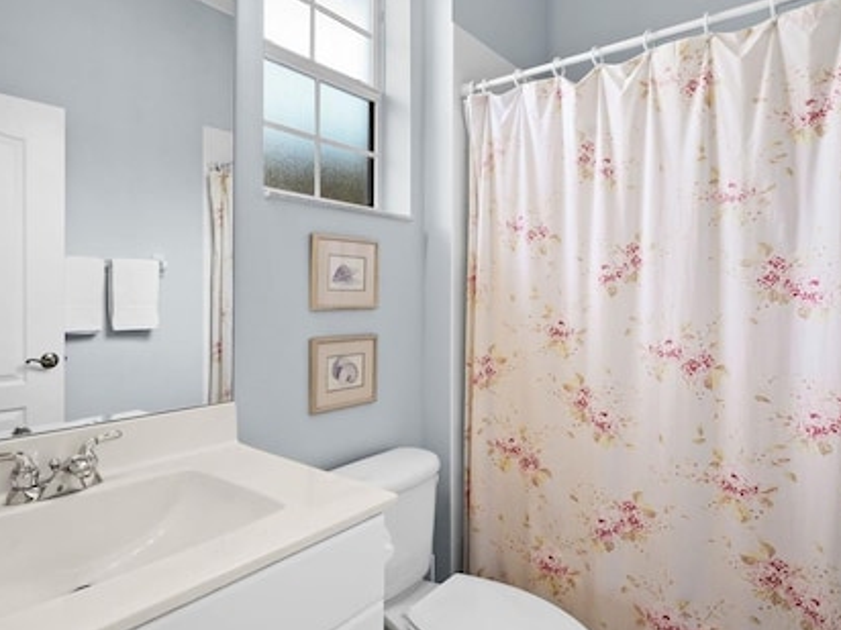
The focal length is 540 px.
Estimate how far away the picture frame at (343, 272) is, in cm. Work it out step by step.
Edge pixels: (342, 236), (342, 310)
True size ~ 21.9 cm
Size in the image = 310 - 236 = 74 px
Distance = focal length * true size / size in the image = 540 * 21.9 / 74 = 159.8 cm
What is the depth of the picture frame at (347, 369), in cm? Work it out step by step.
Edge pixels: (341, 335), (341, 410)
True size ~ 22.1 cm
Size in the image = 410 - 335 = 75 px
Distance = focal length * true size / size in the image = 540 * 22.1 / 75 = 159.1 cm
